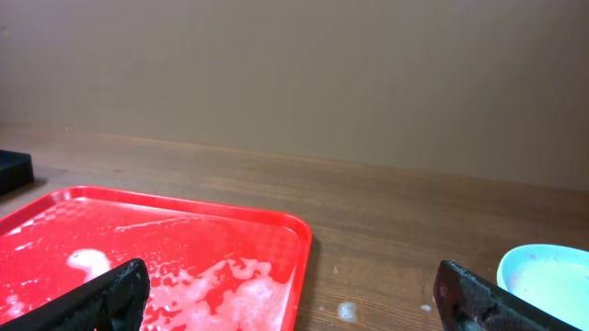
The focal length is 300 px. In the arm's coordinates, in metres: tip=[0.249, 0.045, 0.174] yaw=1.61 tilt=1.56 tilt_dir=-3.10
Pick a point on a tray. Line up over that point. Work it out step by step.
Tray: at (224, 253)
Where the gripper would land: below the image
Offset right in the image ≈ -0.079 m
Offset up in the image ≈ 0.213 m
Image right, in the arm's axes = (cos(yaw), sin(yaw)) = (cos(1.61), sin(1.61)) = (-0.039, 0.999)
Image up, in the arm's axes = (-sin(yaw), cos(yaw)) = (-0.999, -0.039)
Move = offset right × image right + offset up × image up = -0.079 × (-0.039, 0.999) + 0.213 × (-0.999, -0.039) = (-0.210, -0.087) m
Target = tip + move = (0.249, 0.045) + (-0.210, -0.087) = (0.039, -0.042) m
Distance to move = √((-0.210)² + (-0.087)²) = 0.227 m
Lined up before moving (within 0.02 m)? 0.227 ≥ 0.02, so no
